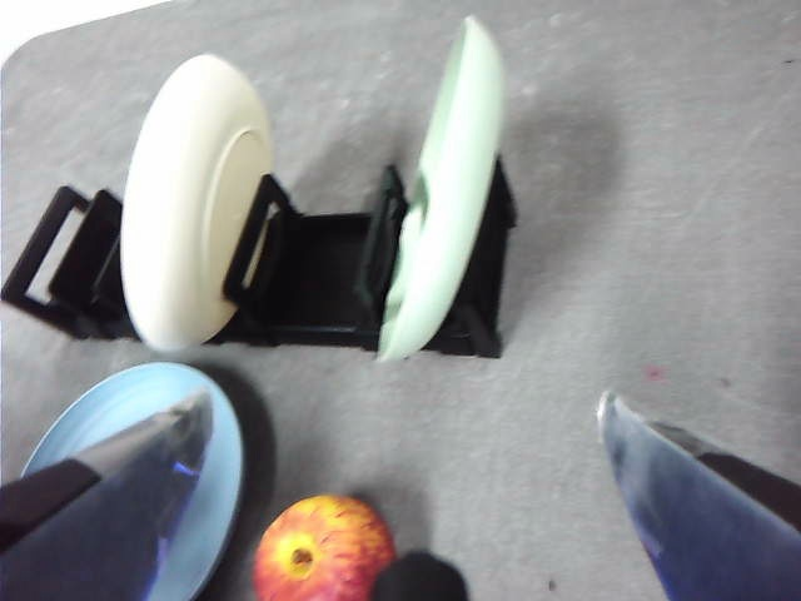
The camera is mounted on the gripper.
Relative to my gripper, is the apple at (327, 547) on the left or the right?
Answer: left
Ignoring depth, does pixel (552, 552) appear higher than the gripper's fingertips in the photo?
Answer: no
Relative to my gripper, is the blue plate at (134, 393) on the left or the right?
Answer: left
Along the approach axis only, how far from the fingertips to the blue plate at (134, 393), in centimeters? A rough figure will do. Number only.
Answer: 27
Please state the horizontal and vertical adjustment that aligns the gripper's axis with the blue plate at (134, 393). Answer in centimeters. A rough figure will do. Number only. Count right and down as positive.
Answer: -22, 16
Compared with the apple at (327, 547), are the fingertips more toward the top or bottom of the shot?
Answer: top
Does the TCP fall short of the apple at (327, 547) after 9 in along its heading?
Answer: no
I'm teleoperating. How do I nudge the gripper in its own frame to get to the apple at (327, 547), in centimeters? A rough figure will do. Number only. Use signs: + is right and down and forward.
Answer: -4, 15, 10
